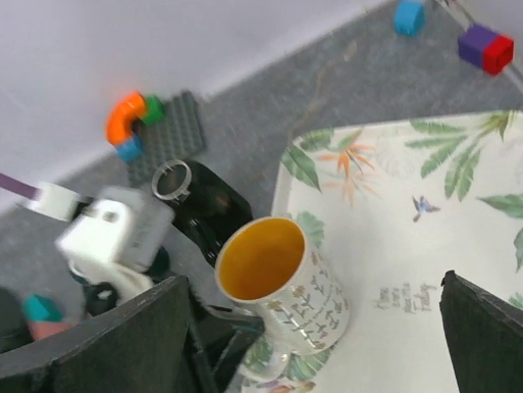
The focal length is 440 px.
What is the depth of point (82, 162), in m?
0.718
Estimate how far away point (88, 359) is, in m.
0.084
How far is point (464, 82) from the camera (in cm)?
54.2
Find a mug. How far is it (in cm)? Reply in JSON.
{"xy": [290, 290], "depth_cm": 34.9}
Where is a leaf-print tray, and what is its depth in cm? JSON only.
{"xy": [418, 197], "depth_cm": 49.0}
